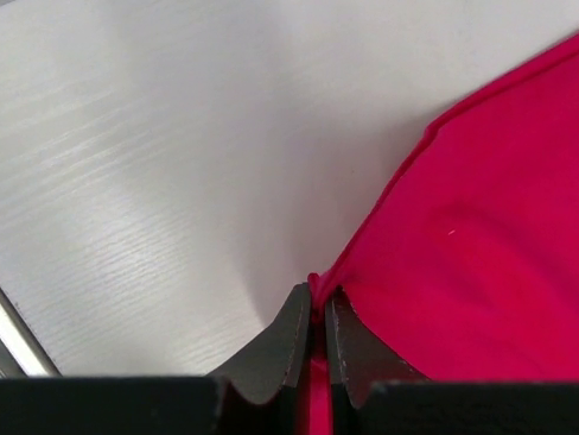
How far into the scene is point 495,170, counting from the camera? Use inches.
8.4 in
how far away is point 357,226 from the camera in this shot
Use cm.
21.7 cm
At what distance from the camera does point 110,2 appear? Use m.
0.190 m
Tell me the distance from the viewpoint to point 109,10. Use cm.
19.0 cm
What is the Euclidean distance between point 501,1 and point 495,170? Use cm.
7.4 cm
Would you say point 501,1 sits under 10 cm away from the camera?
no
